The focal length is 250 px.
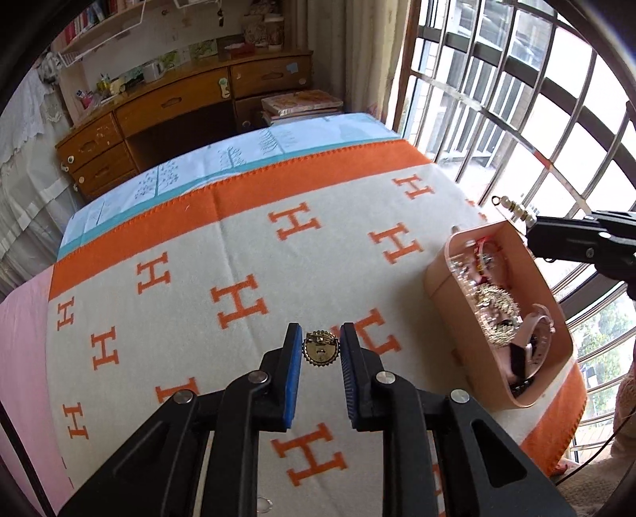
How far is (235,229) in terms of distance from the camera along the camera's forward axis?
26.0 centimetres

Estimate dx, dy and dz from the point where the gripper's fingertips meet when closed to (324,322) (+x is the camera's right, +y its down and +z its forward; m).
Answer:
(0.007, 0.011, 0.077)

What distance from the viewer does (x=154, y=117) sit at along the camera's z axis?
0.672 metres

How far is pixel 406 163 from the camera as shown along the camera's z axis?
1.097 ft

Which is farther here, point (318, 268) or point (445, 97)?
point (445, 97)

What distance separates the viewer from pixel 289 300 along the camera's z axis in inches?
8.57

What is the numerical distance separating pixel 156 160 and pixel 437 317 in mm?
1194

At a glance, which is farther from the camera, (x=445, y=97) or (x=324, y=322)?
(x=445, y=97)

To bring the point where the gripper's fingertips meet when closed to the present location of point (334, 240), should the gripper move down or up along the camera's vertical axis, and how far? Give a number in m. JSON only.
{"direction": "up", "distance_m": 0.066}

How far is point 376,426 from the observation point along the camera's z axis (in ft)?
0.215

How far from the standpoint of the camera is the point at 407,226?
26.6 cm

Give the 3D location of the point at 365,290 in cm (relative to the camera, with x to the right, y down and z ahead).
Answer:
(4.5, 1.9, 22.4)

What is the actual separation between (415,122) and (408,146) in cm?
60.3

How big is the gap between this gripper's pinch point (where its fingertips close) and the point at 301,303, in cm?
8.7

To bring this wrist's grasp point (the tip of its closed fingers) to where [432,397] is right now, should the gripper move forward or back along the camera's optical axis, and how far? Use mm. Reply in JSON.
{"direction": "back", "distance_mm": 59}

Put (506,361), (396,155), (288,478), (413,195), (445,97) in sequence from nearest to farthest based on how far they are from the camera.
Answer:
(288,478) → (506,361) → (413,195) → (396,155) → (445,97)

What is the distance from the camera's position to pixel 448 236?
261 millimetres

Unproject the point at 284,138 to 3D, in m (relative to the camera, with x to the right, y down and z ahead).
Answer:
(-0.054, -0.222, 0.368)

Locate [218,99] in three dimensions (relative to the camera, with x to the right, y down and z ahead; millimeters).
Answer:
(-391, -676, 740)

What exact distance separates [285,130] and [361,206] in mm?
230

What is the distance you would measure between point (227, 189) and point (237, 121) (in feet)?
2.641

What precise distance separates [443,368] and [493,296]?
0.318ft

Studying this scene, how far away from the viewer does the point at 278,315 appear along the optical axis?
21.0 centimetres

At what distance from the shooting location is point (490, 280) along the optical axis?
21.6cm

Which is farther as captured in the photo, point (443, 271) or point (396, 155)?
point (396, 155)

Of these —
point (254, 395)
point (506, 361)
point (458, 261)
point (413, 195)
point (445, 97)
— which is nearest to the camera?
point (254, 395)

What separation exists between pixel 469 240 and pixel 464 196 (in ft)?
0.407
